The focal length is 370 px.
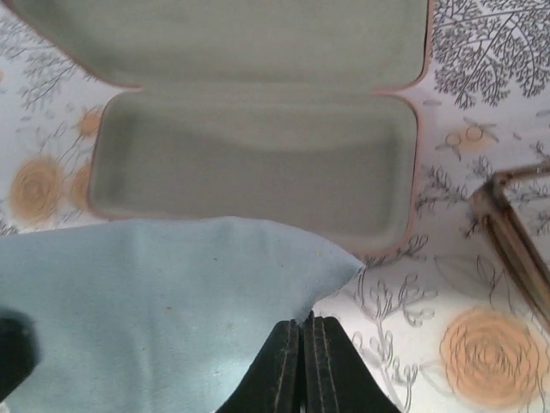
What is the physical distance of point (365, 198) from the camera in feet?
0.545

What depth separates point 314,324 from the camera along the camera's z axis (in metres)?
0.086

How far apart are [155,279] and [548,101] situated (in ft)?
0.545

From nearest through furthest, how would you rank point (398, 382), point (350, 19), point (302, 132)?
point (350, 19), point (398, 382), point (302, 132)

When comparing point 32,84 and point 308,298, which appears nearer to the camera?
point 308,298

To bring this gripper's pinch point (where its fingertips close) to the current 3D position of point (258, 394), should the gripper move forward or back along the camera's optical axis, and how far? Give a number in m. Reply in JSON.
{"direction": "back", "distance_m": 0.036}

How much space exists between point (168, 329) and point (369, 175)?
0.355ft

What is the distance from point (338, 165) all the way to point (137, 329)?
0.360 feet

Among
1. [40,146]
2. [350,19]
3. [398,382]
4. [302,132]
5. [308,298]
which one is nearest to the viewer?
[308,298]

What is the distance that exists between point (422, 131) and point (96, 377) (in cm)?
15.3

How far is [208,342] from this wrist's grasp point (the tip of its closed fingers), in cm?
2.8

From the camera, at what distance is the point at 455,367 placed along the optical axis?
14.5cm

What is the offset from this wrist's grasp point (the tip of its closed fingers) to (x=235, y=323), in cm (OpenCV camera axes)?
(-1.9, -0.3, 0.5)

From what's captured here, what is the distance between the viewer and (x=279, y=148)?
184 millimetres

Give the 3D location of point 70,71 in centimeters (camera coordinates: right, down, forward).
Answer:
(-12.7, -8.3, 23.8)

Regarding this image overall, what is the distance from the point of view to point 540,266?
139mm

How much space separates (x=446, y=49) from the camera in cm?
16.3

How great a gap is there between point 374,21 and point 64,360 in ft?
0.471

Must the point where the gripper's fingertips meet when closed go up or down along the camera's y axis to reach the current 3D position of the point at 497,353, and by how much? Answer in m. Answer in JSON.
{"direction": "down", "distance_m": 0.024}

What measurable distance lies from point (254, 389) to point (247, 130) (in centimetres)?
14.8

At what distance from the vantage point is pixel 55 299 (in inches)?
4.08

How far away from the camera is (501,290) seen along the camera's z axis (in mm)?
143

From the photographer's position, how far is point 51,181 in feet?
0.755

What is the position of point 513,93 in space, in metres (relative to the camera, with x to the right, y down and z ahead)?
(0.103, -0.049, 0.151)

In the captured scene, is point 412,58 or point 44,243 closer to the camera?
point 44,243

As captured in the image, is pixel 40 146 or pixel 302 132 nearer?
pixel 302 132

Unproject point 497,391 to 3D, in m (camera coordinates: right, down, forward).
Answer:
(0.088, 0.074, 0.138)
